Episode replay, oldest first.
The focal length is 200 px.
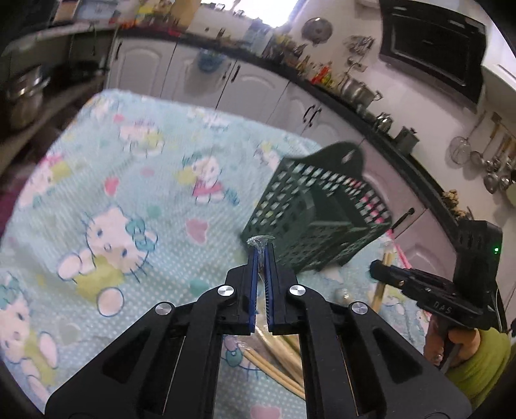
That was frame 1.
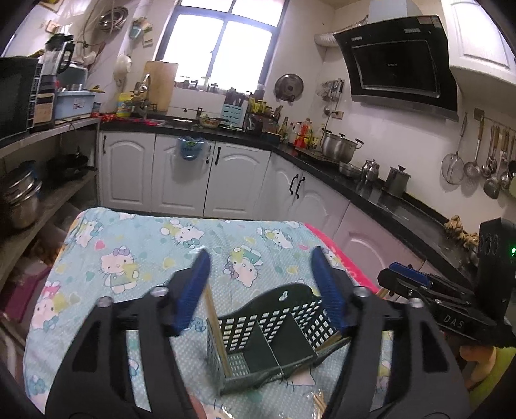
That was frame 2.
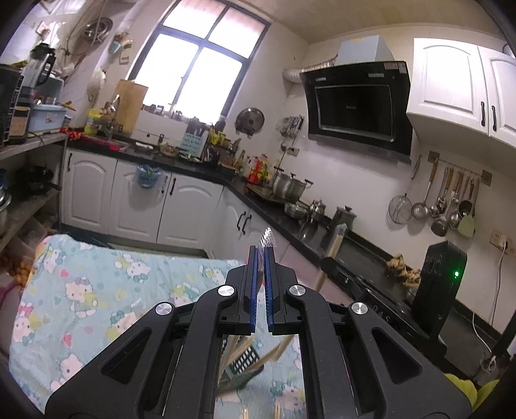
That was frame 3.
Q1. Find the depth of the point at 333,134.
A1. 130.4 cm

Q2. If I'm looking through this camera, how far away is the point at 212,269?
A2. 65.3 cm

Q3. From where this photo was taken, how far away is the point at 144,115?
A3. 147.3 cm

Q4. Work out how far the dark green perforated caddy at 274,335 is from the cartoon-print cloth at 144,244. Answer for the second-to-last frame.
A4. 34.6 cm

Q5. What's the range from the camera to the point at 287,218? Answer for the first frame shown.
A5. 17.5 cm

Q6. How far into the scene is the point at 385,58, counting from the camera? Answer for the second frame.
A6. 77.8 cm

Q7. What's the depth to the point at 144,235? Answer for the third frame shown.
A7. 134.8 cm

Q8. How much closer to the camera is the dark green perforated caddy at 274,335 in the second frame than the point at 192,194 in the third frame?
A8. 115.0 cm

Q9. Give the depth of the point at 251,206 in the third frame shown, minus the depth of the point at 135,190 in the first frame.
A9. 88.7 cm

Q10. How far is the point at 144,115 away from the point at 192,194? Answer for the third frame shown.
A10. 92.2 cm

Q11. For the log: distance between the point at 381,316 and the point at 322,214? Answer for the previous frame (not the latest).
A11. 86.4 cm

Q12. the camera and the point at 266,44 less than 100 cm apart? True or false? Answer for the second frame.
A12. false

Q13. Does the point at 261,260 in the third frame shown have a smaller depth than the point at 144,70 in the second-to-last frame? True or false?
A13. true

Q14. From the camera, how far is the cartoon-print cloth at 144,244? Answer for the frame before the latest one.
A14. 40.9 cm

